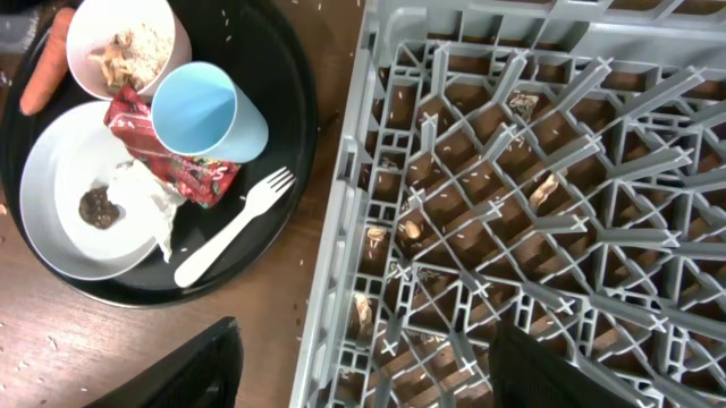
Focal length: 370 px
Question: From this vantage point, how far off is point (380, 204)? Answer in a sentence.
Answer: Its depth is about 33.3 centimetres.

Question: Is it point (225, 366) or point (366, 115) that's closer to the camera? Tell me briefly.
Answer: Looks like point (225, 366).

Question: Compare point (210, 275) with point (541, 271): which one is closer to the camera? Answer in a sentence.
Answer: Point (541, 271) is closer to the camera.

Question: Roughly how far is point (366, 115) from point (380, 204) in the actual scene? Tell me briefly.
Answer: Looks like 8.4 centimetres.

Question: Could you tell me how far apart point (246, 273) and point (210, 275) really are? Tell me briefly.
Answer: Around 3.6 centimetres, point to point.

Question: For this image, is point (246, 273) less than 60 centimetres away from the camera?
Answer: yes

